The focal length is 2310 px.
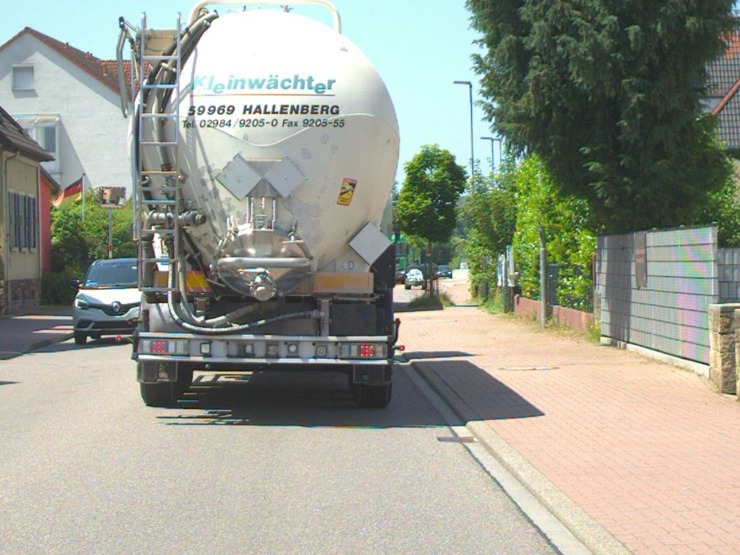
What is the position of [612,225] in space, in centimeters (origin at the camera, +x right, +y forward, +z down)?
(400, 3833, -86)

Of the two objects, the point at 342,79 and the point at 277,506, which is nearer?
the point at 277,506

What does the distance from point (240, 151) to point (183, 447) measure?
3.23 meters

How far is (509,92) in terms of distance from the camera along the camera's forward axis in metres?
35.6

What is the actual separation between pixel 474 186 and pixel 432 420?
172 feet

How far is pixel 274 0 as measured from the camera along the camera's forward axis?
21161 millimetres

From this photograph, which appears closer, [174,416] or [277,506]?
[277,506]

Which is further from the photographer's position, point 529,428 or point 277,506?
point 529,428

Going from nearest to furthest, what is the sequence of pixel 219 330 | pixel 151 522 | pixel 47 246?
pixel 151 522 < pixel 219 330 < pixel 47 246

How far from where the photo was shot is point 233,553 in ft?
38.5

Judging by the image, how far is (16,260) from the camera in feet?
201

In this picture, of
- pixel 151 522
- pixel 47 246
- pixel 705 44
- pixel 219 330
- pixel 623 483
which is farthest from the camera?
pixel 47 246

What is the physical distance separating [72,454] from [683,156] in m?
18.1

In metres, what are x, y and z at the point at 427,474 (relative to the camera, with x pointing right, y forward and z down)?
(0.41, 16.31, 1.38)

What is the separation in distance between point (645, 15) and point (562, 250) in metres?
13.5

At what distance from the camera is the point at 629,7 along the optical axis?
32981 mm

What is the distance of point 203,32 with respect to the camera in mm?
20695

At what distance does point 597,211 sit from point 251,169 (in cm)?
1849

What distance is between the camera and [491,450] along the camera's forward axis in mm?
18566

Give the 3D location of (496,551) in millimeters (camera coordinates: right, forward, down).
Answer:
(653, 11940, 1406)

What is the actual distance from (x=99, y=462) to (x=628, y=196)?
19203 millimetres

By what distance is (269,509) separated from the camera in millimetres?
13968

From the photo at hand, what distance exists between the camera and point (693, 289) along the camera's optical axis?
30201 millimetres
